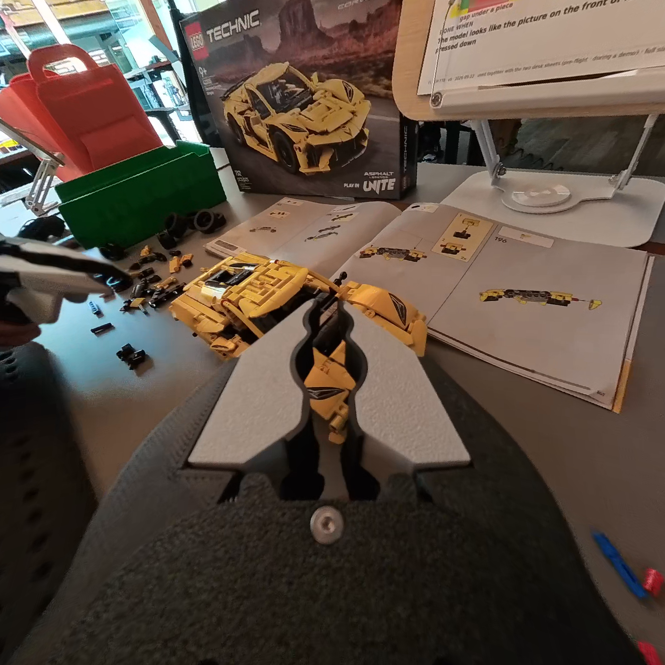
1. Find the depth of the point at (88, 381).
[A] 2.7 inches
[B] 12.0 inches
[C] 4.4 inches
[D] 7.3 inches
[B]
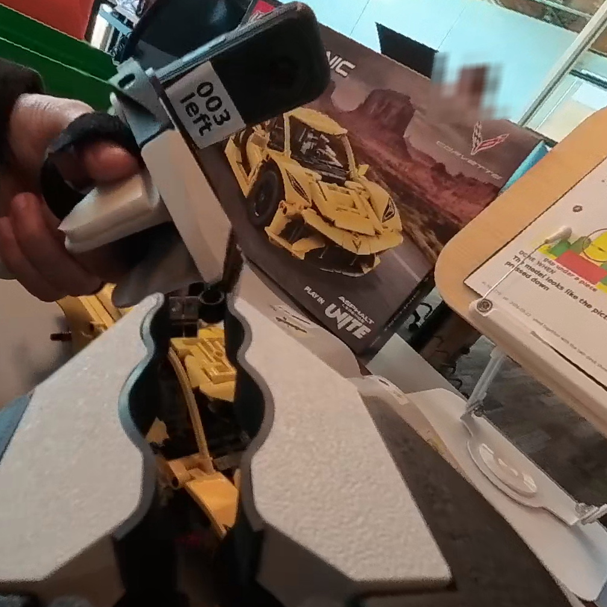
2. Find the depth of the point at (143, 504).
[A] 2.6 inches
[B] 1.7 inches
[A]
